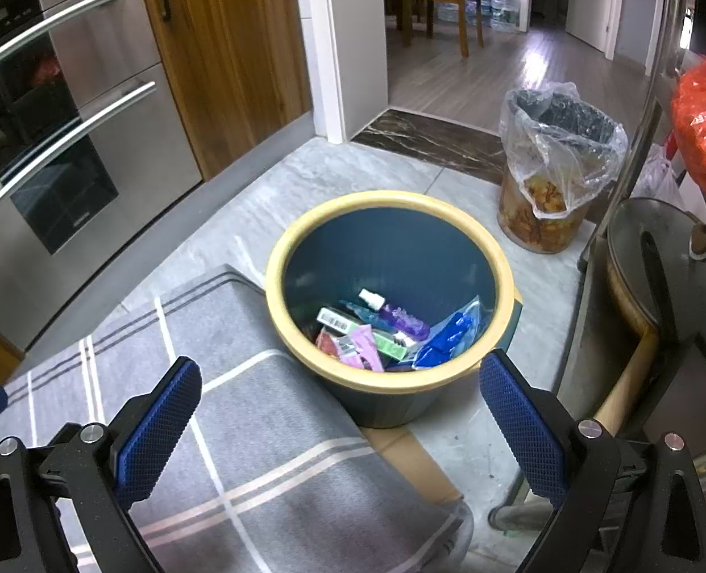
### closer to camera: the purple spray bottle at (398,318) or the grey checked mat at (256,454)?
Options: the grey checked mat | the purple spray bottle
the grey checked mat

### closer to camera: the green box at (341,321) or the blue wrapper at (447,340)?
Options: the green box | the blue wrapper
the blue wrapper

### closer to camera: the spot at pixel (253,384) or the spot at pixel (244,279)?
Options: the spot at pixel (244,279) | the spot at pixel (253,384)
the spot at pixel (253,384)

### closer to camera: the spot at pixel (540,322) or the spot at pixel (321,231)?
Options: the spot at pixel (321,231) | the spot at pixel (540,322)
the spot at pixel (321,231)

